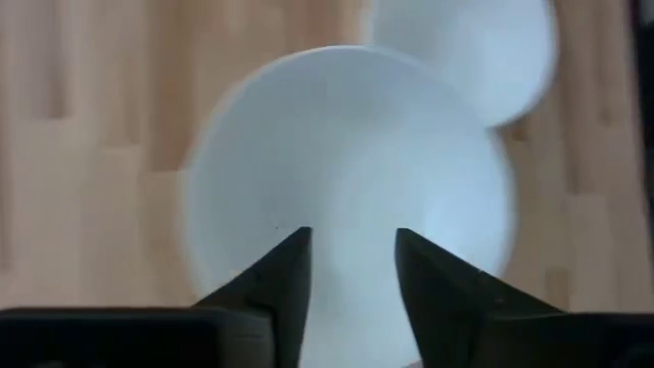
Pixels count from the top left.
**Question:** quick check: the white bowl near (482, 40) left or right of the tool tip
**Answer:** To grasp the white bowl near (482, 40), the jaws have to slide right.

